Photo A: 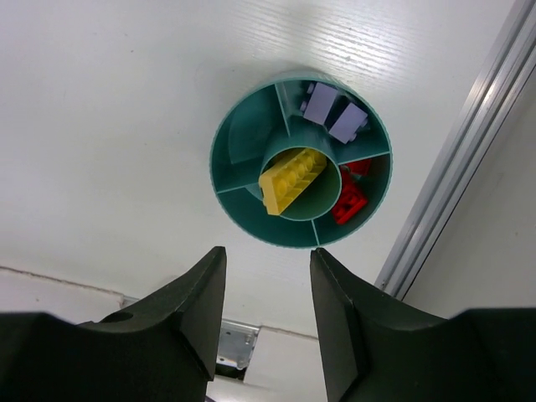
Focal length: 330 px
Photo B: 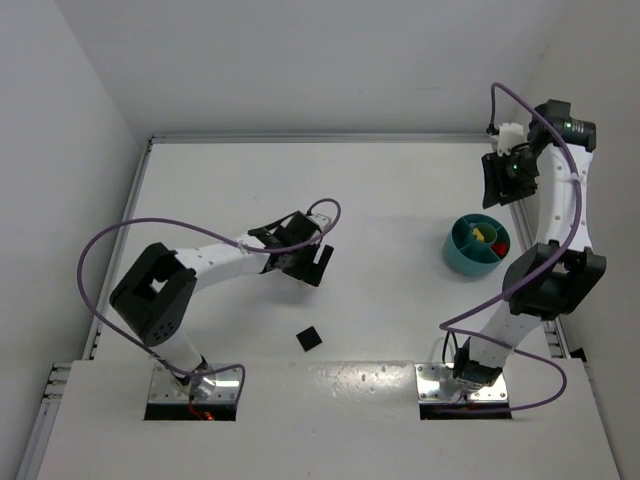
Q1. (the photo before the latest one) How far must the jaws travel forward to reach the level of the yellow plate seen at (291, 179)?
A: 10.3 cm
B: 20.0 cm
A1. A

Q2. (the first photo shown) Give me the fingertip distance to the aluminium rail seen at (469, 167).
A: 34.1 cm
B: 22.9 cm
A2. A

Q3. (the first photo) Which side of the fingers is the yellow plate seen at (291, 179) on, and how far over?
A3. 1.8 cm to the right

